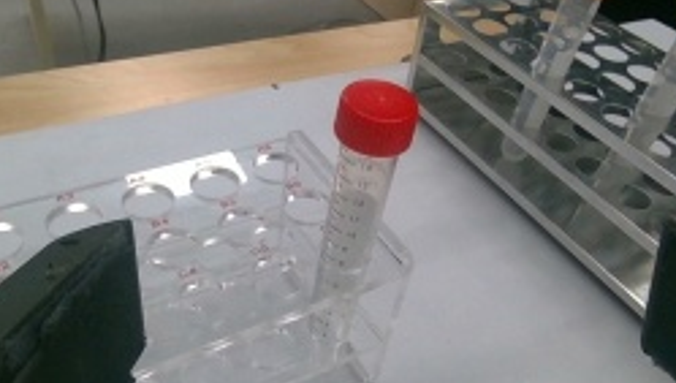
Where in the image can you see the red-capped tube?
(362, 205)

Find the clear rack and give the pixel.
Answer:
(164, 308)

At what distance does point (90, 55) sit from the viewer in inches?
68.35

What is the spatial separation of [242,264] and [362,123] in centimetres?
6.1

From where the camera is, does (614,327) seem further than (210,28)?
No

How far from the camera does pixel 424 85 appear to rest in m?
0.38

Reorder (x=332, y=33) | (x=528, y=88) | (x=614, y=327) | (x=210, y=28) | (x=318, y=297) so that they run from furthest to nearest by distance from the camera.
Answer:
(x=210, y=28) → (x=332, y=33) → (x=528, y=88) → (x=614, y=327) → (x=318, y=297)

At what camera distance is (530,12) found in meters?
0.36

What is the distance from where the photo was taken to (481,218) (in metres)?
0.32

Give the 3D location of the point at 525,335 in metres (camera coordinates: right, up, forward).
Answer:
(0.084, -0.065, 0.262)

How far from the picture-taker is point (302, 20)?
7.066 ft

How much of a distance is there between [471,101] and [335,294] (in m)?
0.19

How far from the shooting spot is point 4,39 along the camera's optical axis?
1.80m

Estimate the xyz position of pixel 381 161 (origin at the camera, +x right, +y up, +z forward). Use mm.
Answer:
(11, 8, 156)

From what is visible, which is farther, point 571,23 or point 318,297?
point 571,23

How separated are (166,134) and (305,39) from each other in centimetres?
19.9

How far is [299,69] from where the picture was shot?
467mm

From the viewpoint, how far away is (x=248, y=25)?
81.22 inches

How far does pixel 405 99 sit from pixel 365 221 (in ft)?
0.12
